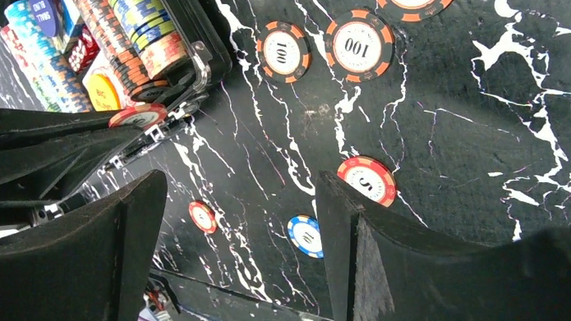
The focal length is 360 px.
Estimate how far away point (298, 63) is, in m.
0.224
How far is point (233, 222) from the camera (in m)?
0.355
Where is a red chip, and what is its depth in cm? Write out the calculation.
Pixel: (201, 213)
Opposite edges: (191, 202), (215, 231)
Size in pixels = sqrt((215 - 191)^2 + (231 - 202)^2) = 38 px
Actual size: about 4.1 cm
Depth = focal length * actual size / size in pixels = 360 * 4.1 / 38 = 38.8 cm
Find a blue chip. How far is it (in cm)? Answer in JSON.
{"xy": [303, 226], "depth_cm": 28.7}
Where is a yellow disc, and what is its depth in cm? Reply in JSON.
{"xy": [100, 86], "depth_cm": 32.7}
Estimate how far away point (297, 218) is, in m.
0.288
